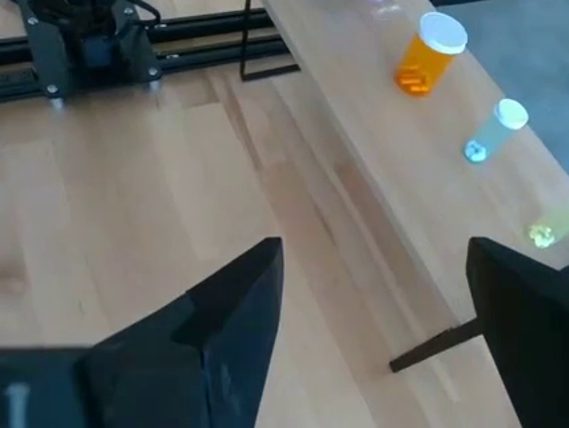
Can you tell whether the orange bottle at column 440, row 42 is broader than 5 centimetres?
no

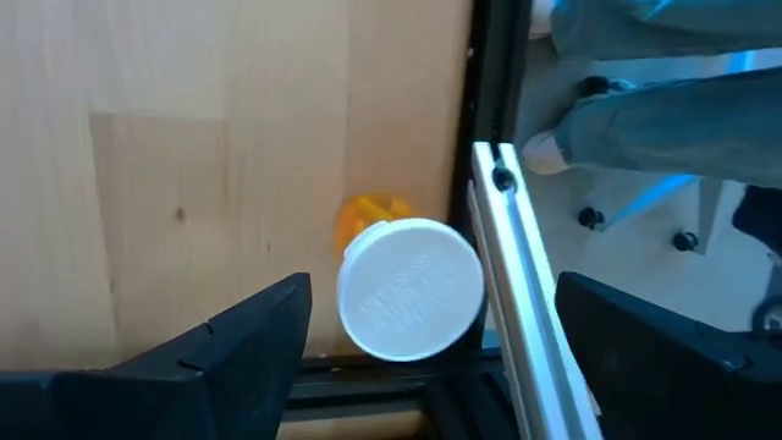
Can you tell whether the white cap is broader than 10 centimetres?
no

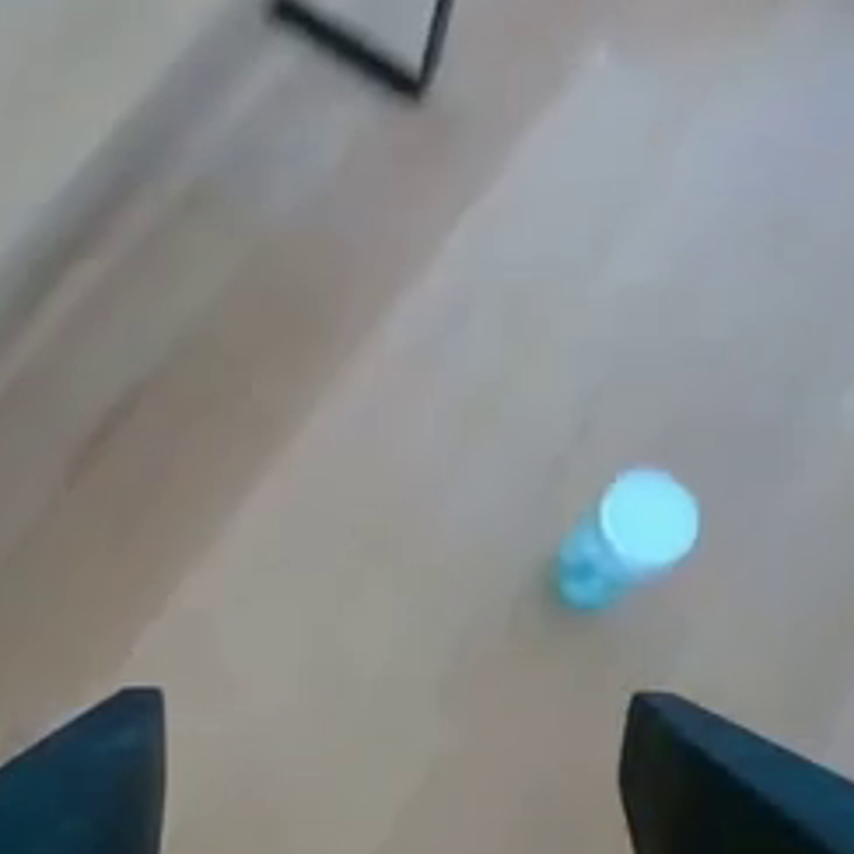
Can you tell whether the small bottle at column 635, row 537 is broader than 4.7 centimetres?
no

